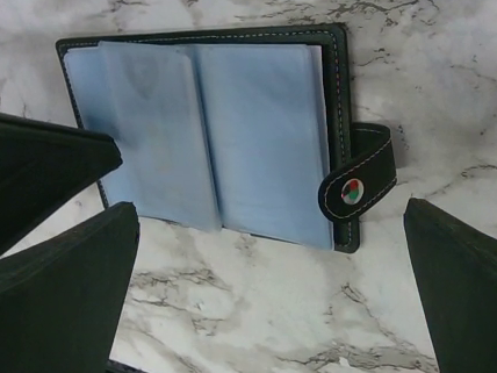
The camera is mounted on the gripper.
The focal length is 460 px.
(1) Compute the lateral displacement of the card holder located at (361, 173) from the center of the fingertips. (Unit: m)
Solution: That's 0.032 m right.
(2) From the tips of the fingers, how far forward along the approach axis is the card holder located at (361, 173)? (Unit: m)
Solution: Looks like 0.018 m.
